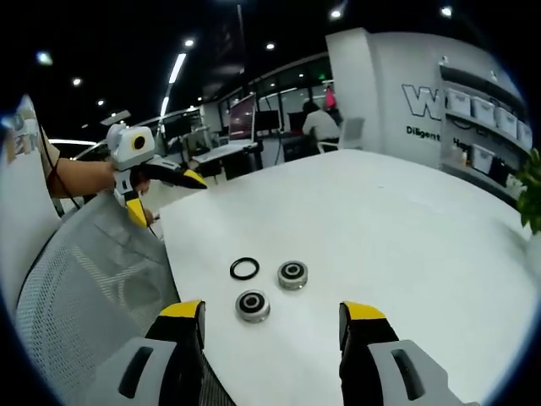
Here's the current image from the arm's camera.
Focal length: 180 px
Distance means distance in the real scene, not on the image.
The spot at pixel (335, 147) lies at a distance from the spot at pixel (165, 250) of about 2.019 meters.
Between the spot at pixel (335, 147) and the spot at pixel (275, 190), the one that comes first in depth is the spot at pixel (275, 190).
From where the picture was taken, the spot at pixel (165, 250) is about 0.352 meters away.
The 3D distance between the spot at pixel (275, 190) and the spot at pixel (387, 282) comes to 0.407 meters.
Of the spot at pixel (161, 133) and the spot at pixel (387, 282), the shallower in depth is the spot at pixel (387, 282).
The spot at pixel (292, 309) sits 0.200 meters from the camera.
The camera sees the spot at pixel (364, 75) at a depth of 1.493 meters.
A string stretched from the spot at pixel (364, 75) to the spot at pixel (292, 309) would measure 2.504 meters.
